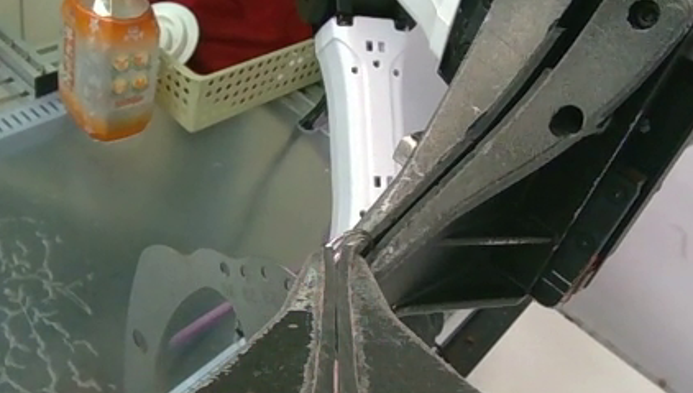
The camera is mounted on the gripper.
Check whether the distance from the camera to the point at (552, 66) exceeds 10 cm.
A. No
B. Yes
B
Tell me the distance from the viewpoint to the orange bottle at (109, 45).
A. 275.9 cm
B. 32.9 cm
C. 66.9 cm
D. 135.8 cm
C
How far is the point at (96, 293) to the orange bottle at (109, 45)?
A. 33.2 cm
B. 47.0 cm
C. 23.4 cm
C
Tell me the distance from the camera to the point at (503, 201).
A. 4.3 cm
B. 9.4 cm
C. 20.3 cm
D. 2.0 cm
C
